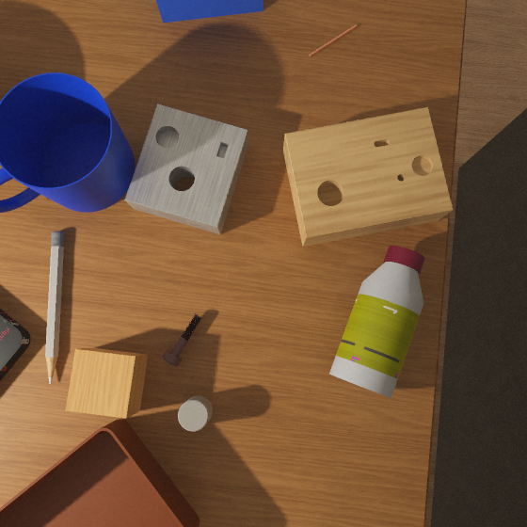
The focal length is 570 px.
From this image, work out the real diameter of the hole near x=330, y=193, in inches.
about 0.8 inches
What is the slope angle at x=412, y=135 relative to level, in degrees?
about 0°
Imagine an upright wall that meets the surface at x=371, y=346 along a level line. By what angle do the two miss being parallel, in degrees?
about 76°
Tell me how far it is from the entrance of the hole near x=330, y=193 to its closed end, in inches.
about 0.6 inches
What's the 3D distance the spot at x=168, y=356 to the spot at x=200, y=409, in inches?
about 2.1 inches
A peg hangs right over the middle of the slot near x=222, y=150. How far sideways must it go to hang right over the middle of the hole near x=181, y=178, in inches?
about 1.6 inches
